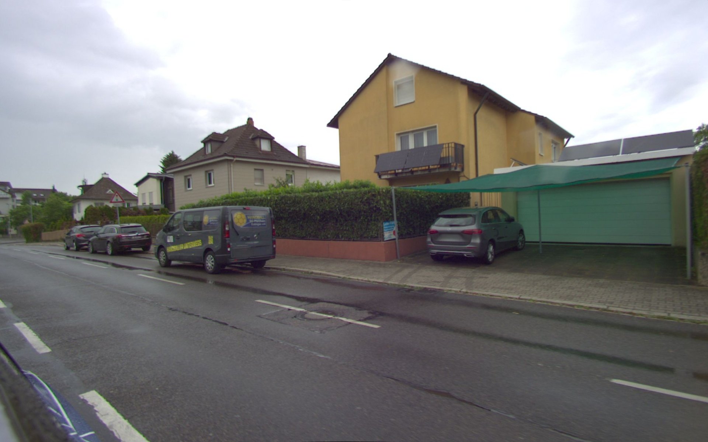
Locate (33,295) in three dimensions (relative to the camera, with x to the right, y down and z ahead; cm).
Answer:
(-695, 163, 812)

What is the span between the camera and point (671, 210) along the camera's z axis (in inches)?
444

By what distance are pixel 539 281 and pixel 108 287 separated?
1025cm

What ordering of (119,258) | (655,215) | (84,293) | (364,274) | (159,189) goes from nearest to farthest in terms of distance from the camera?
1. (84,293)
2. (364,274)
3. (655,215)
4. (119,258)
5. (159,189)

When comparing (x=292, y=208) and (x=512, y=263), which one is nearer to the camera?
(x=512, y=263)

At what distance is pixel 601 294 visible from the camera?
22.6 feet

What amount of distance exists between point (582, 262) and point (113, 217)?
124 feet

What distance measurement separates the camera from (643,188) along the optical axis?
11678 millimetres

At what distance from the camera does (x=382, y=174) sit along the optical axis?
1970 cm

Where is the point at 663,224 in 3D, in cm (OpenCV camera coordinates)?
(976, 15, 1139)

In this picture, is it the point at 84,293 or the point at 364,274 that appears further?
the point at 364,274

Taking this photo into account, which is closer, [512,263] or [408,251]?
[512,263]

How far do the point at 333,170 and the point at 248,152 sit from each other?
9.29 metres

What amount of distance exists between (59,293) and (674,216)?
16.6 meters

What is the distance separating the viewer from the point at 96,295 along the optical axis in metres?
8.04

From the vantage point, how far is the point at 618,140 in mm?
12420

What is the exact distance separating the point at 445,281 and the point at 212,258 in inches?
254

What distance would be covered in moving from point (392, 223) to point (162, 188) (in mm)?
43103

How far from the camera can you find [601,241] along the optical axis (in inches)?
490

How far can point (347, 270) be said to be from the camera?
10.7m

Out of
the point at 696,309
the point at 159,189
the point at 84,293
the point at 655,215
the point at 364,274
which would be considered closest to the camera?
the point at 696,309

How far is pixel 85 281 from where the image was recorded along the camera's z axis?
33.4 feet

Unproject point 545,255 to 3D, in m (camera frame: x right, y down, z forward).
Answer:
(6.06, 1.06, 11.34)
